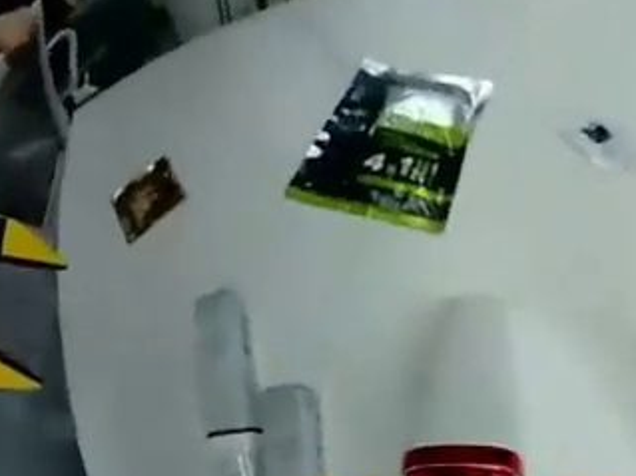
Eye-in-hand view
Okay, the spot at pixel (333, 403) versus the spot at pixel (407, 6): which one's closer to the camera? Use a full sentence. Weighing the spot at pixel (333, 403) against the spot at pixel (407, 6) for camera distance, the nearer is the spot at pixel (333, 403).
which one is more distant the spot at pixel (190, 471) or the spot at pixel (184, 327)
Use a full sentence. Checking the spot at pixel (190, 471) against the spot at pixel (184, 327), the farther from the camera turns out to be the spot at pixel (184, 327).
what is distance of the spot at pixel (256, 373) to the camera
Use a full sentence. The depth of the spot at pixel (256, 373) is 243mm.
Depth of the white tube @ (465, 373) from the viewer? Use a full sentence. The white tube @ (465, 373) has a depth from the camera of 214mm.
In the actual world, the spot at pixel (407, 6) is how far from the white tube @ (465, 373)? Use a full sentence. The spot at pixel (407, 6) and the white tube @ (465, 373) are 394mm apart.
How far is the spot at pixel (184, 327) from the spot at pixel (429, 212)? Use a full sentence. The estimated distance from the spot at pixel (429, 212) to the spot at pixel (184, 327) is 179mm.
From this vantage point, how far off is the spot at pixel (318, 188)? Use a full sentence. Measured from the camera, the spot at pixel (318, 188) is 300mm away.
Compute the depth of the spot at pixel (429, 212) in camera coordinates. Use a full sentence. The spot at pixel (429, 212) has a depth from the camera of 269mm.
